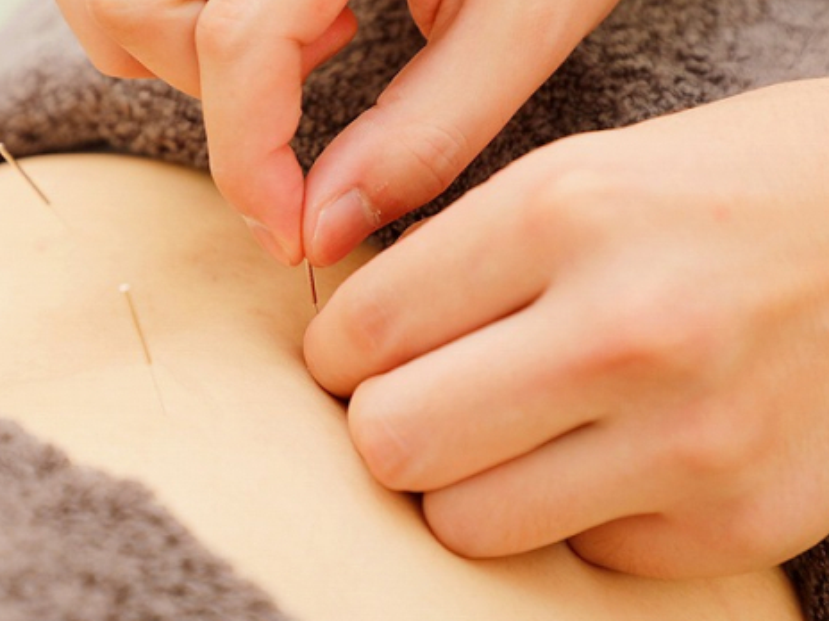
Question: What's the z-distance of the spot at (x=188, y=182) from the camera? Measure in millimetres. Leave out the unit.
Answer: 500

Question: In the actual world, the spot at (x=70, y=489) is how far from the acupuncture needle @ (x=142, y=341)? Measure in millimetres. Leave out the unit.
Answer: 58

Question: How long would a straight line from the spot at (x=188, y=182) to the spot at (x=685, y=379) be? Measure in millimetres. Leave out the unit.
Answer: 209

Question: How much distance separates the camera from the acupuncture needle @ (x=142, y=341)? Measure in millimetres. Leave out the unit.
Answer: 378

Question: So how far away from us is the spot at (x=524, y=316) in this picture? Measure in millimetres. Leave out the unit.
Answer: 346

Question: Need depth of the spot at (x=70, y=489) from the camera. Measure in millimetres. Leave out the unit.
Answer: 329

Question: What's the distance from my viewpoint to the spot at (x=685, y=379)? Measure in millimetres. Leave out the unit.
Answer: 339

